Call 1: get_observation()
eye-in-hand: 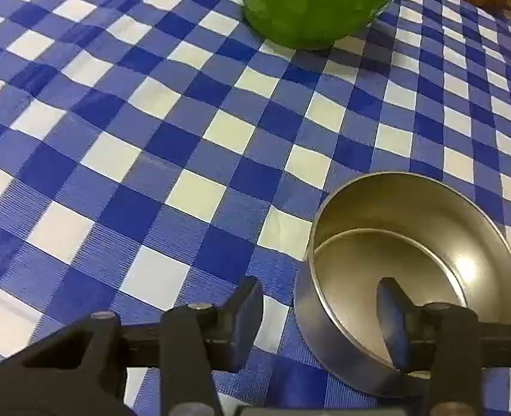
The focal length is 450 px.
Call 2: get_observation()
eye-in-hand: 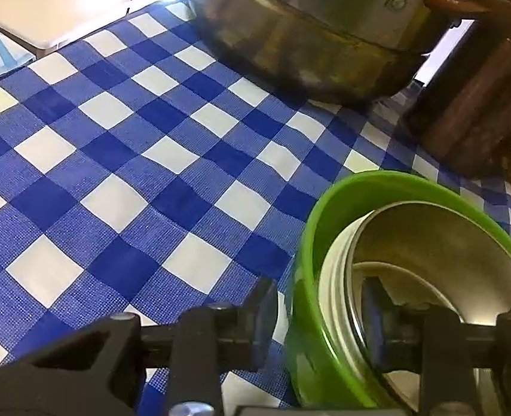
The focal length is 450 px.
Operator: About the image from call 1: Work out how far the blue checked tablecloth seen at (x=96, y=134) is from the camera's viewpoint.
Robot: Roughly 255 millimetres.
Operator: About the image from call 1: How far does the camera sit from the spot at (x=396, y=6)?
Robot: Close to 454 millimetres.
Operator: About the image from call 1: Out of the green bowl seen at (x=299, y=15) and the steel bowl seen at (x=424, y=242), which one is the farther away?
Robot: The more distant is the green bowl.
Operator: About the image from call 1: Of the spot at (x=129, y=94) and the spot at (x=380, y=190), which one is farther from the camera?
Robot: the spot at (x=129, y=94)
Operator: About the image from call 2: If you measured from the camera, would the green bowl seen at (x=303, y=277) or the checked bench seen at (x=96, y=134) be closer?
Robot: The green bowl is in front.
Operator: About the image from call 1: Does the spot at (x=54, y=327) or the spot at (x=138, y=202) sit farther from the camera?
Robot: That's the spot at (x=138, y=202).
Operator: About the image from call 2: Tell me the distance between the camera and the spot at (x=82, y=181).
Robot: 233 millimetres from the camera.
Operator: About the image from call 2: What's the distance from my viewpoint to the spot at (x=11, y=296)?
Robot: About 176 millimetres.
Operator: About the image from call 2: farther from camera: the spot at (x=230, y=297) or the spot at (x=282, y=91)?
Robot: That would be the spot at (x=282, y=91).
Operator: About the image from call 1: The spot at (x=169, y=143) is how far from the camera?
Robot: About 266 millimetres from the camera.
